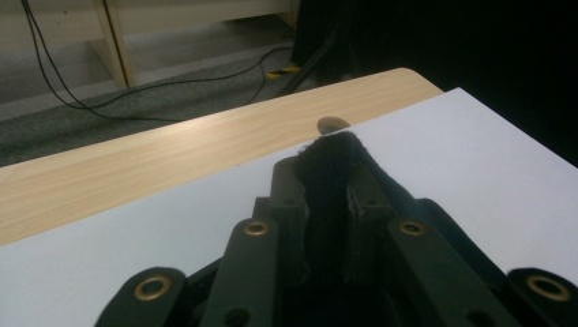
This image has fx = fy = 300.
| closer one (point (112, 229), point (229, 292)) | point (229, 292) |
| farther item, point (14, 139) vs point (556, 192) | point (14, 139) |
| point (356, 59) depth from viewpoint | 55 in |
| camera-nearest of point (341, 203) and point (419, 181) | point (341, 203) |
